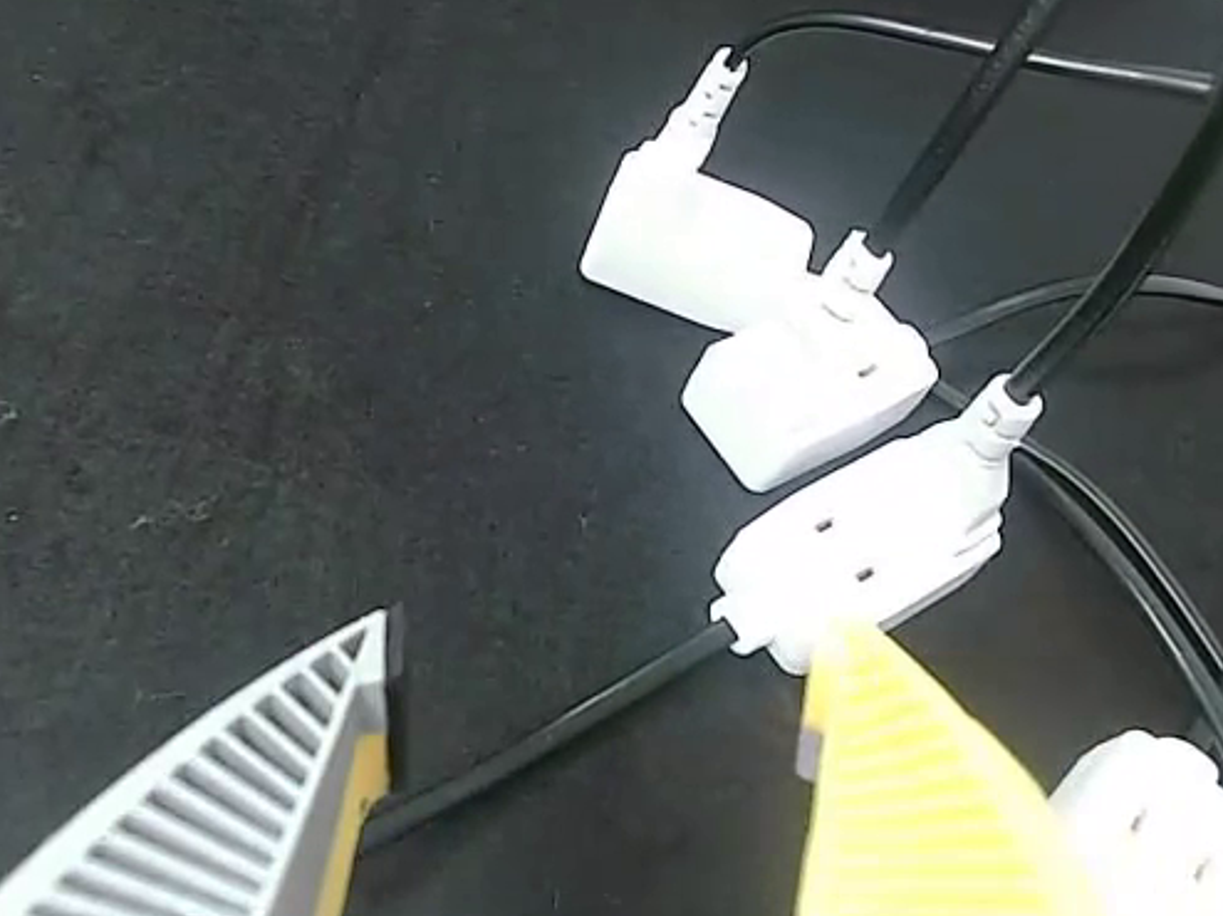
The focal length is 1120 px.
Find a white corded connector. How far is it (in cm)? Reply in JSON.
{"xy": [892, 531], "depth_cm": 21.1}
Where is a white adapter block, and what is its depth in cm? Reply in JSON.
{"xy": [1167, 842], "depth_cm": 18.9}
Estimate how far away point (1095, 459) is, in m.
0.257
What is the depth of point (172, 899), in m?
0.084
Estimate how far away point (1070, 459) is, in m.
0.256
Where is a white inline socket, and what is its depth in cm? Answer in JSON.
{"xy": [788, 394], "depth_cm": 22.8}
